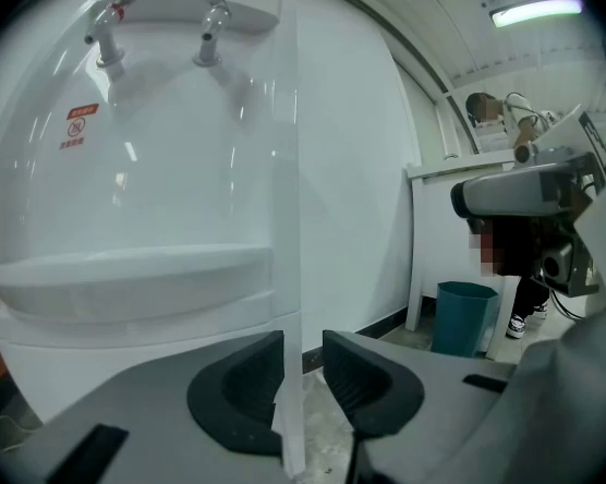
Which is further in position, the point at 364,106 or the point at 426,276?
the point at 426,276

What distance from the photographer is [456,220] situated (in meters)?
0.561

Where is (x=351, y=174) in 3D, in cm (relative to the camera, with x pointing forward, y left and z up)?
(53.3, -16.5, 23.1)

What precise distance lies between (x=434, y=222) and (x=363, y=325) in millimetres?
562

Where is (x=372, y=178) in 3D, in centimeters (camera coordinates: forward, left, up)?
(58.4, -26.3, 24.7)

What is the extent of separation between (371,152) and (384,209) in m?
0.236

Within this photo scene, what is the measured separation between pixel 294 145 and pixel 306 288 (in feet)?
1.347

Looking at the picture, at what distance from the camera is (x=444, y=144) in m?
1.615

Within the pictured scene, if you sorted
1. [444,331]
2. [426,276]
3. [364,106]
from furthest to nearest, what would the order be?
[426,276] > [364,106] > [444,331]

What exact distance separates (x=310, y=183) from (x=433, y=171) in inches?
22.99

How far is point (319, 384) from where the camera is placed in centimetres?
41.7

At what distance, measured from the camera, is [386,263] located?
0.636 metres

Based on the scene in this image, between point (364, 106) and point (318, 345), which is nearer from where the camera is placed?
point (318, 345)

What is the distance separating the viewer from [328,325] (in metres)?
0.507

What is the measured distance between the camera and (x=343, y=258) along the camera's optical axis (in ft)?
1.724

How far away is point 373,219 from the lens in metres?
0.588

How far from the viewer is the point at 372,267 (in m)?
0.594
